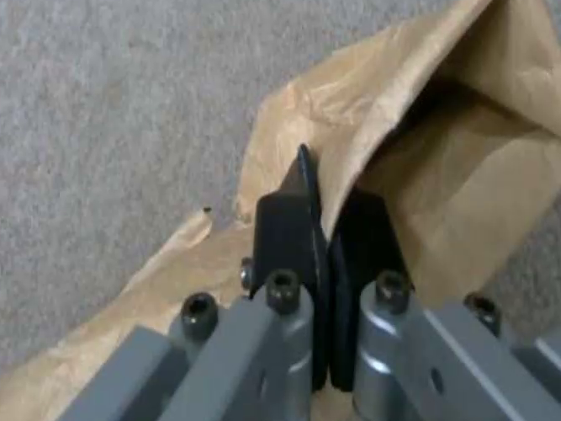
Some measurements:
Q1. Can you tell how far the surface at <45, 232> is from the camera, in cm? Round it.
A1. 21 cm

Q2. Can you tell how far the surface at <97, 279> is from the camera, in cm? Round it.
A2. 19 cm

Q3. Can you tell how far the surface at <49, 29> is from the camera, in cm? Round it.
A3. 26 cm

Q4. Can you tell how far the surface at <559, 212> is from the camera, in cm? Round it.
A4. 14 cm

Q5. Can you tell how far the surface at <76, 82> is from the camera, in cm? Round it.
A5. 24 cm

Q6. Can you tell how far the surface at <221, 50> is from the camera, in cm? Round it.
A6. 21 cm

